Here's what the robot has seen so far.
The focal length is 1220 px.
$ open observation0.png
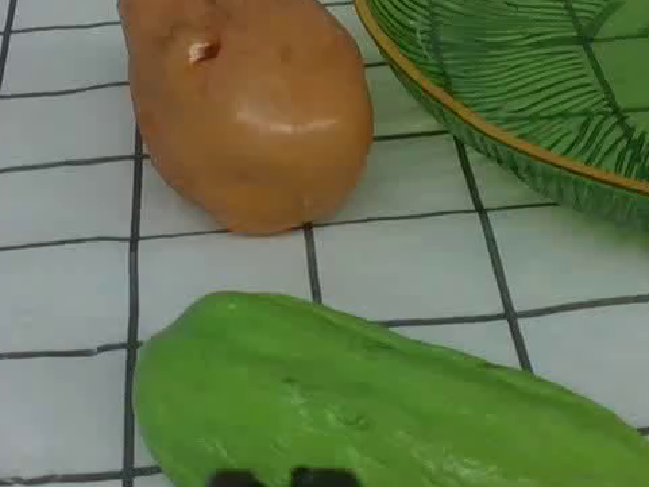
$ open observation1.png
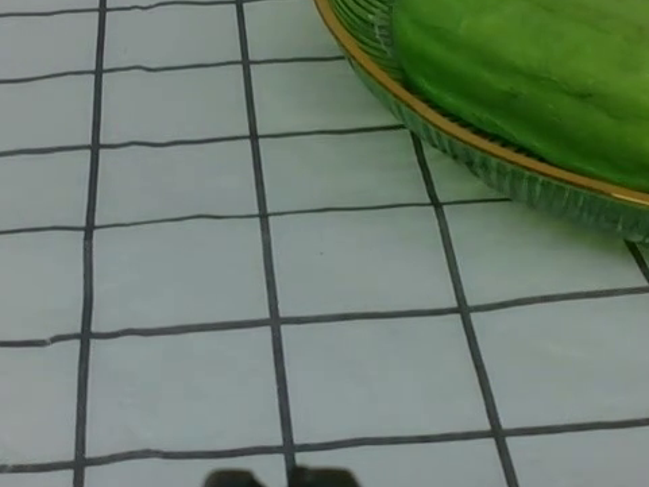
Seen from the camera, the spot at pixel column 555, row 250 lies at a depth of 32.8 centimeters.
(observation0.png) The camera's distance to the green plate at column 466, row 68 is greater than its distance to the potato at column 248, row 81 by 9.0 centimeters.
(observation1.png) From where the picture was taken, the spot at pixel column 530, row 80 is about 32.7 centimeters away.
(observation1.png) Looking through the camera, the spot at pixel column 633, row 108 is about 31.3 centimeters away.
